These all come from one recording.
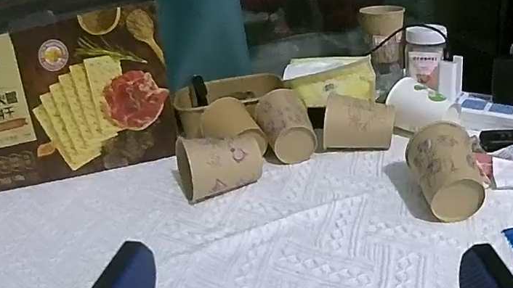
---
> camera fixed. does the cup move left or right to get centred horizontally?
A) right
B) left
B)
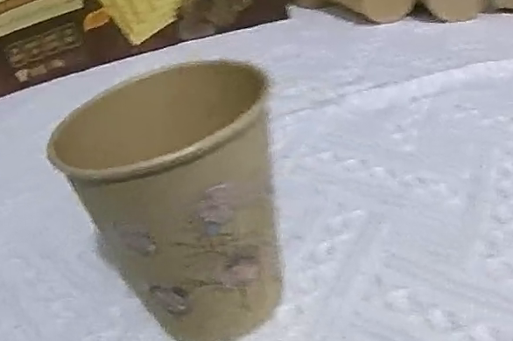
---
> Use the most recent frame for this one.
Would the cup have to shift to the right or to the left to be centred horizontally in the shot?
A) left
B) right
B)
